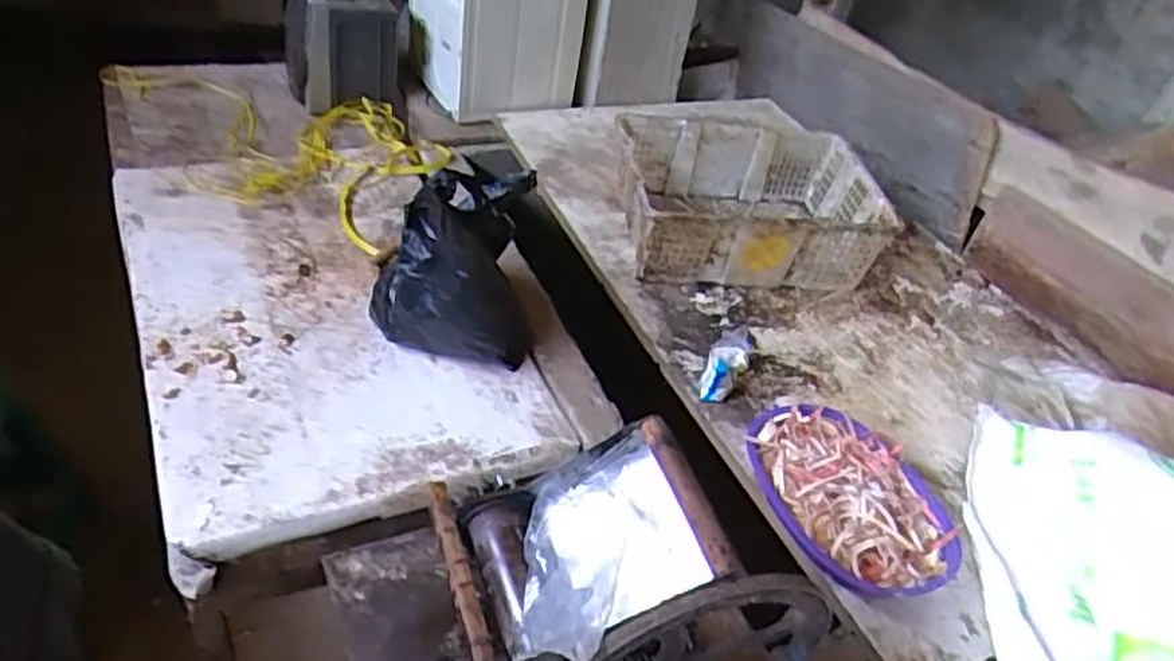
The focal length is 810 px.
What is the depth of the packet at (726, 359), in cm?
128.2
